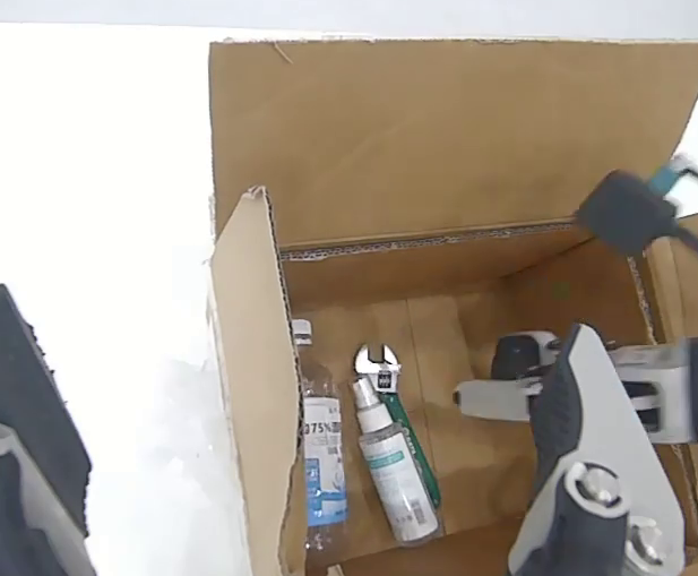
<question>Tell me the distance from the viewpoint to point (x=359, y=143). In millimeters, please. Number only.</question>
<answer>290</answer>
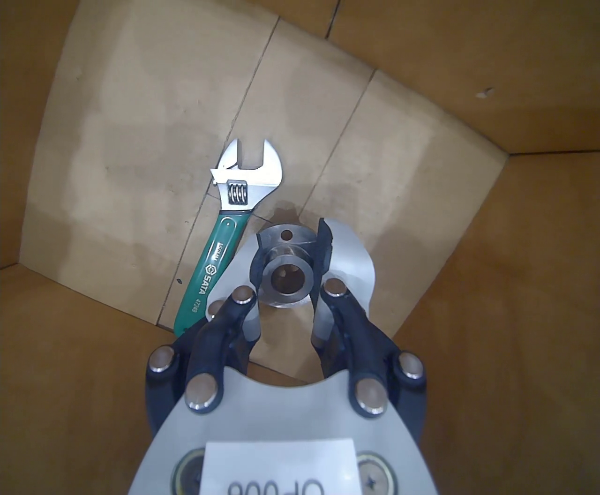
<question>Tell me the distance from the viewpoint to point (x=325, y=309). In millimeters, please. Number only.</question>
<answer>84</answer>
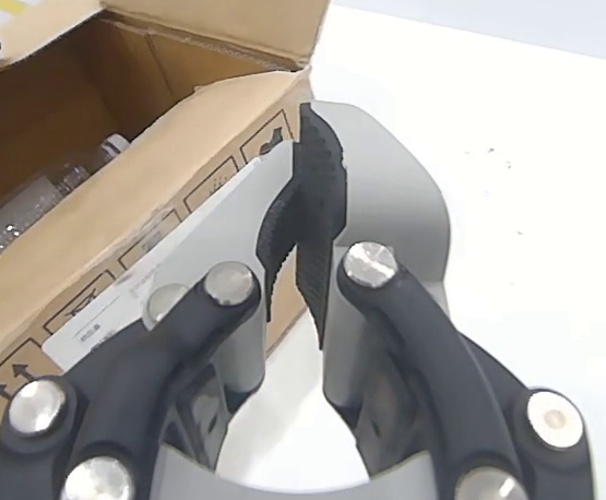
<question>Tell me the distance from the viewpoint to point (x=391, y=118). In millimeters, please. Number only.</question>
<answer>445</answer>
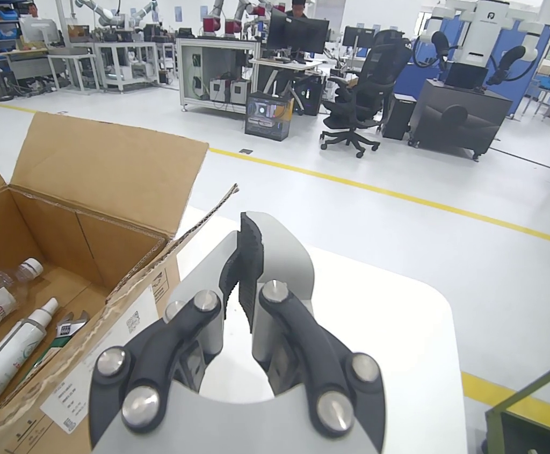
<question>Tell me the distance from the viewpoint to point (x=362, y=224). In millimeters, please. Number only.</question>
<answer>1651</answer>
